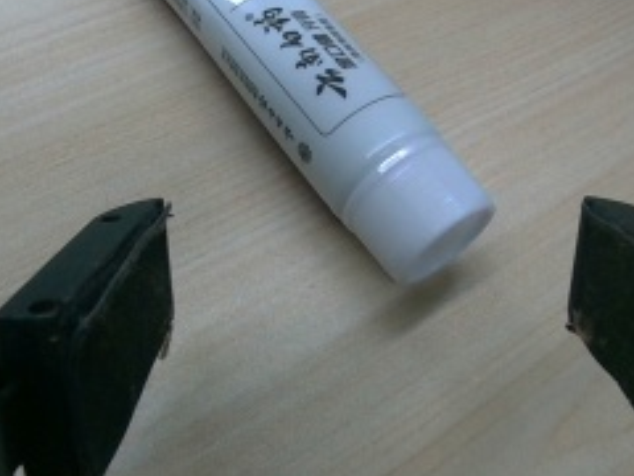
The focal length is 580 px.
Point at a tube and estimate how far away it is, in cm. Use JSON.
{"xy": [350, 133], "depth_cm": 12.3}
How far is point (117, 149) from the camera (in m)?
0.145
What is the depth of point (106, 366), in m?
0.071
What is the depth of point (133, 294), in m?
0.079
